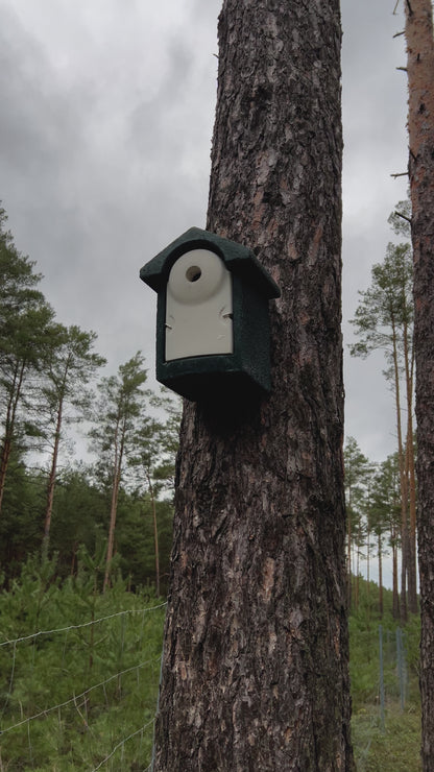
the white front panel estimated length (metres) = 0.19
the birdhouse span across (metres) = 0.22
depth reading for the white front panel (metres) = 1.32
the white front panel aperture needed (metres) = 0.12
